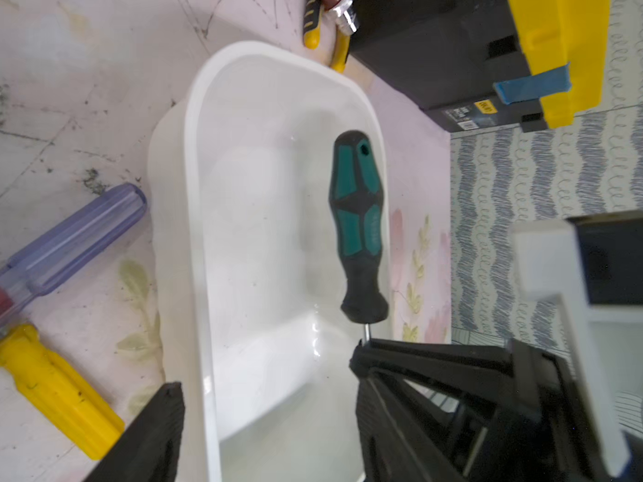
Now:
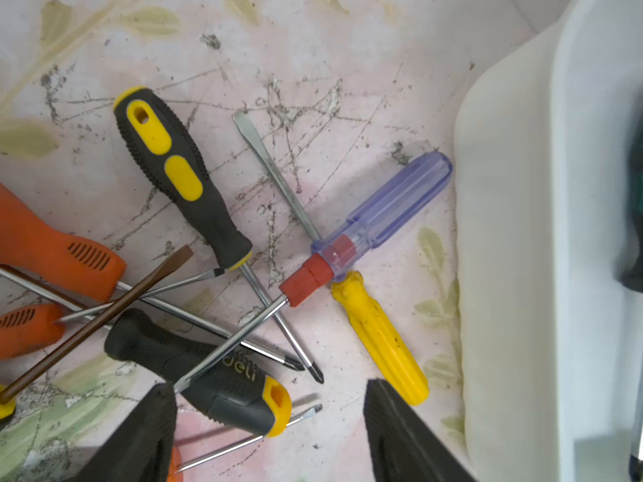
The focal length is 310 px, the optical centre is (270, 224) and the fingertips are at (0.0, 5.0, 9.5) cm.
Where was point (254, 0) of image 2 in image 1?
out of view
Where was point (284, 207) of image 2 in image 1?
out of view
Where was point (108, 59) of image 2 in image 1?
out of view
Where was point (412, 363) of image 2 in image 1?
[102, 413]
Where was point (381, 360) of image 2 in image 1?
[62, 422]
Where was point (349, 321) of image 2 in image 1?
[17, 387]
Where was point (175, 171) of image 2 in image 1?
out of view
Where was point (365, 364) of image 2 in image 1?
[51, 428]
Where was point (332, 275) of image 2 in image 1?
out of view
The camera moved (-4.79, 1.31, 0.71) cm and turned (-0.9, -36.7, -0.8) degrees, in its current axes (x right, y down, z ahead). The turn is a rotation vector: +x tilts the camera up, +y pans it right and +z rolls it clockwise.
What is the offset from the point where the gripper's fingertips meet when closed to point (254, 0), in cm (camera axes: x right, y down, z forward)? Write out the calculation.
Same point in image 1: out of view, so can't triangulate
Depth ≈ 15.5 cm
Right of the camera ≈ -0.8 cm
Down from the camera ≈ -10.5 cm
From the fingertips = (right, down, depth) − fingertips = (-0.8, -10.5, 15.5) − (0.0, 5.0, 9.5) = (-0.8, -15.5, 6.0) cm
Between the fingers? no
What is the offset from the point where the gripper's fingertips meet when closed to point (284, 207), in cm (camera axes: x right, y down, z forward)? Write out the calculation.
Same point in image 1: out of view, so can't triangulate
Depth ≈ 16.0 cm
Right of the camera = (x − centre x) × depth / focal length = (284 − 270) × 16.0 / 310 = 0.7 cm
Down from the camera = (y − centre y) × depth / focal length = (207 − 224) × 16.0 / 310 = -0.9 cm
From the fingertips = (right, down, depth) − fingertips = (0.7, -0.9, 16.0) − (0.0, 5.0, 9.5) = (0.7, -5.9, 6.5) cm
Between the fingers? no
